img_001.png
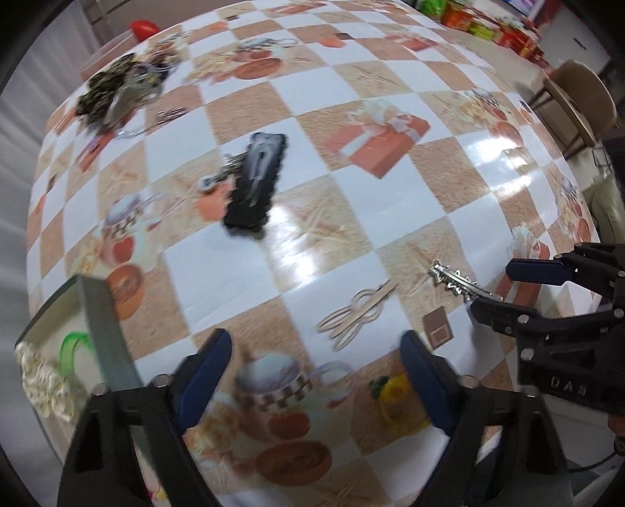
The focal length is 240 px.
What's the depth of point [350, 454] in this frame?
about 12.5 cm
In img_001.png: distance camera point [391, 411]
about 13.1 cm
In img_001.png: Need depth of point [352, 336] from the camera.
about 14.2 cm
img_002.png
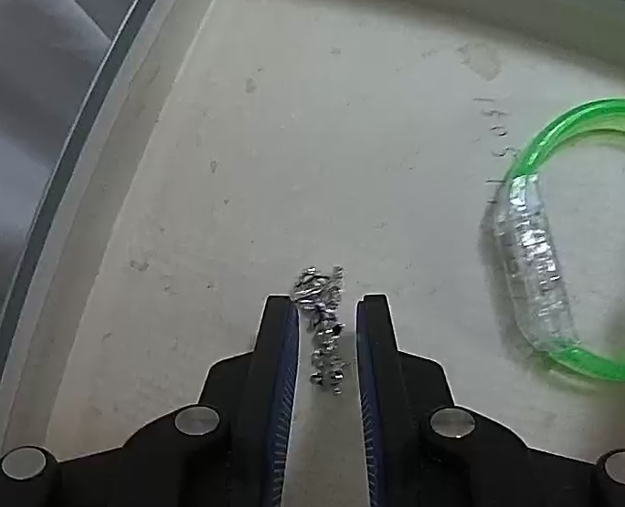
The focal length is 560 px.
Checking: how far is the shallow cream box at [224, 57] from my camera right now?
about 16.6 cm
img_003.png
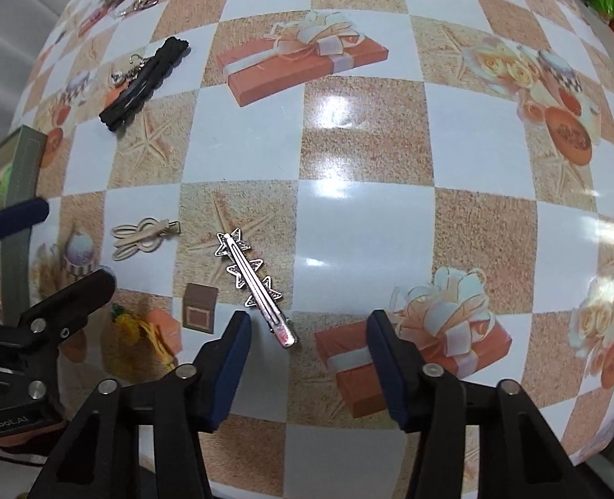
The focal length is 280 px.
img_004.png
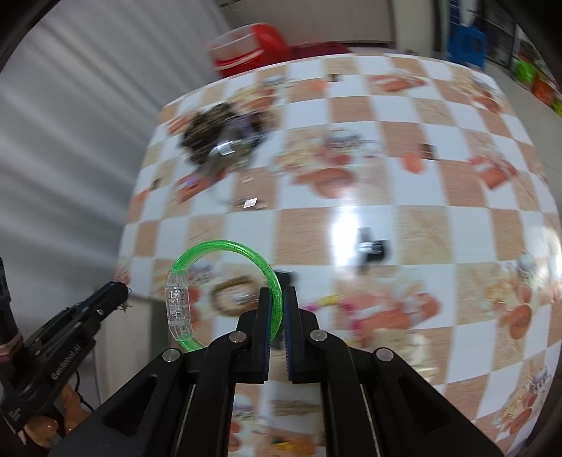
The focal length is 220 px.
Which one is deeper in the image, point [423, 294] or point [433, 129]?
point [433, 129]
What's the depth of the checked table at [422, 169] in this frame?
about 19.8 cm
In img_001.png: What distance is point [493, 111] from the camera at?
about 19.2 cm
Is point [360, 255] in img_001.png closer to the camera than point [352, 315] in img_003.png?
no
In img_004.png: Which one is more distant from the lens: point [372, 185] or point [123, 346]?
point [123, 346]
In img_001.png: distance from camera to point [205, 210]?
about 15.5 cm
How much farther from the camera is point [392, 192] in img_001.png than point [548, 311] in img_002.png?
2.4 cm
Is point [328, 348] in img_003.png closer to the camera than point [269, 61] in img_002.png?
yes
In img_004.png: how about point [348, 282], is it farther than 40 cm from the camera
no
